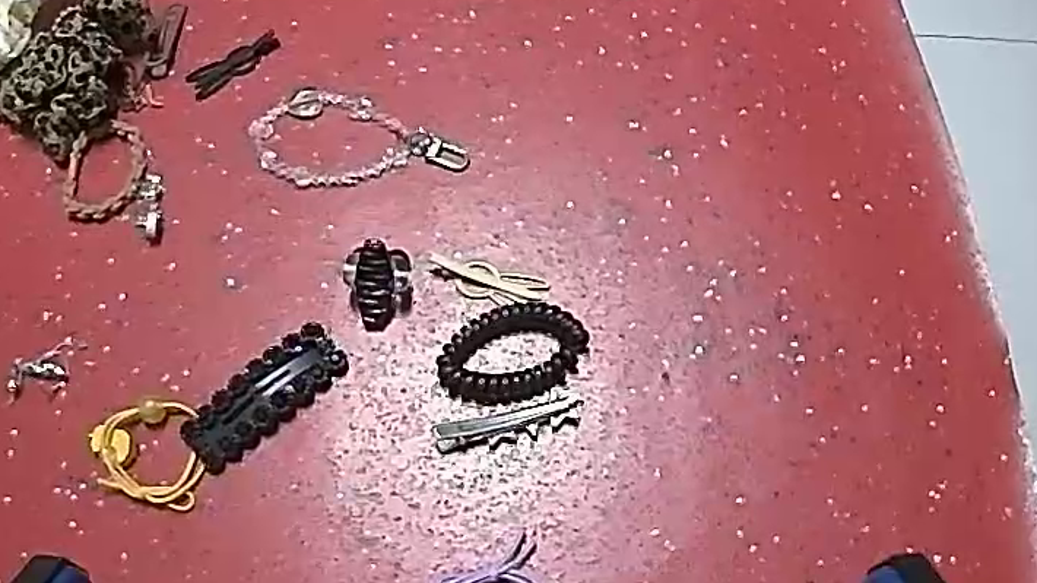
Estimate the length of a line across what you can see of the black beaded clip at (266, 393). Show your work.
Real size ~ 8.0 cm
Opposite edges: (194, 451), (332, 342)
Apparent size = sqrt((332 - 194)**2 + (451 - 342)**2) = 176 px
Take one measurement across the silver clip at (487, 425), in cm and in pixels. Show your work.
Real size ~ 6.6 cm
Opposite edges: (434, 440), (582, 400)
Apparent size = sqrt((582 - 434)**2 + (440 - 400)**2) = 153 px
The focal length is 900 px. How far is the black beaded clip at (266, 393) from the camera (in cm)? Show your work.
Distance = focal length * real size / apparent size = 900 * 8.0 / 176 = 40.9 cm
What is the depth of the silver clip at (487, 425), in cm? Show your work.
Distance = focal length * real size / apparent size = 900 * 6.6 / 153 = 38.8 cm
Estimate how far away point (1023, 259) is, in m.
1.04
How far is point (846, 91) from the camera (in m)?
0.45
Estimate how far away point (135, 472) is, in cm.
39.2
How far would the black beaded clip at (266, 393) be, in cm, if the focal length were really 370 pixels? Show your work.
Distance = focal length * real size / apparent size = 370 * 8.0 / 176 = 16.8 cm
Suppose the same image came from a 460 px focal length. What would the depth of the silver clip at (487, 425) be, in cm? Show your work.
Distance = focal length * real size / apparent size = 460 * 6.6 / 153 = 19.8 cm
